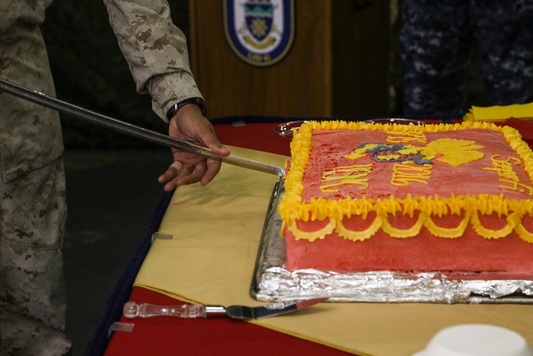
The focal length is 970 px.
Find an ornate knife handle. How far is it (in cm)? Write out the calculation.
Location: (172, 310)
Edge pixels: (123, 309), (225, 311)
Size in the image = √((225 - 123)² + (311 - 309)²) = 102 px
Actual size ≈ 13.6 cm
Distance from the camera = focal length · actual size / size in the image = 970 · 13.6 / 102 = 129.3 cm
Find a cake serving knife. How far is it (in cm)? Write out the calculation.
Location: (217, 310)
Edge pixels: (122, 310), (325, 299)
Size in the image = √((325 - 122)² + (310 - 299)²) = 203 px
Actual size ≈ 27.4 cm
Distance from the camera = focal length · actual size / size in the image = 970 · 27.4 / 203 = 130.9 cm
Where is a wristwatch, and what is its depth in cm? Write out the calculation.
Location: (184, 103)
Edge pixels: (167, 111), (204, 101)
Size in the image = √((204 - 167)² + (111 - 101)²) = 38 px
Actual size ≈ 7.6 cm
Distance from the camera = focal length · actual size / size in the image = 970 · 7.6 / 38 = 194.0 cm
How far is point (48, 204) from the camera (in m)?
1.946
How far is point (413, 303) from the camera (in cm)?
133.9
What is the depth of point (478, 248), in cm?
143.2
